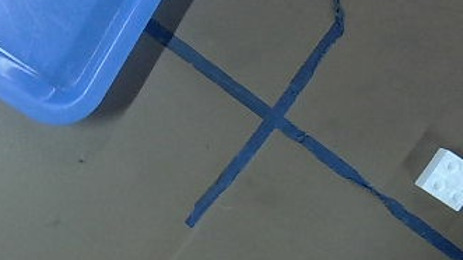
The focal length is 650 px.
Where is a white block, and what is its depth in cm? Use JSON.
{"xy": [451, 179], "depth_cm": 45.2}
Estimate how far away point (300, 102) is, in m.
0.464
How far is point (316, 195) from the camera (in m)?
0.478
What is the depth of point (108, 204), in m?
0.486
